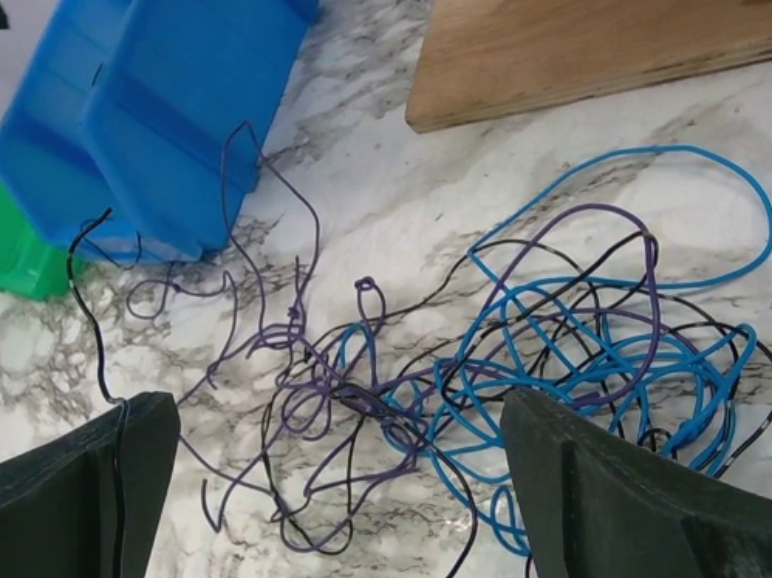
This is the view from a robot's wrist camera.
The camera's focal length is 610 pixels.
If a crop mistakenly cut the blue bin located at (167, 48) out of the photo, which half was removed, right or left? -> Left
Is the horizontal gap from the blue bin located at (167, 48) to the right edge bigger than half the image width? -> Yes
